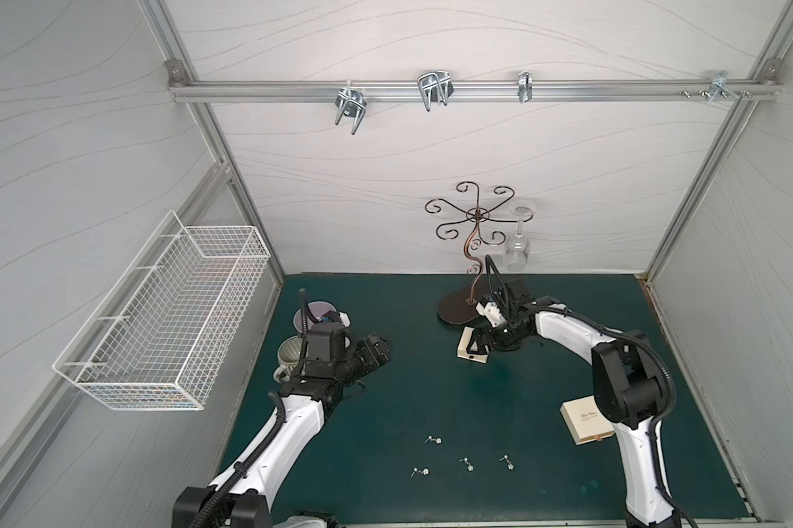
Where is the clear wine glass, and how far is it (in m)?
(517, 248), 0.983 m
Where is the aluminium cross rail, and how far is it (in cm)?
(463, 90), 80.9 cm
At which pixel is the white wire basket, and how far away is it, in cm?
(209, 281), 78.3 cm
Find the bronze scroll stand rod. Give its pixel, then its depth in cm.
(479, 274), 108.4 cm
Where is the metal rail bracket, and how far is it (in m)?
(719, 85), 0.787 m
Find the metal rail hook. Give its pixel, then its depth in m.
(525, 88), 0.808 m
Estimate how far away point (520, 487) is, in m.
0.84
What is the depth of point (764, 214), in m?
0.84
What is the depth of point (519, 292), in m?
0.86
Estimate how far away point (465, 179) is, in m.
1.01
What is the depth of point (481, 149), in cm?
94.8
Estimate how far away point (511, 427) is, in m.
0.92
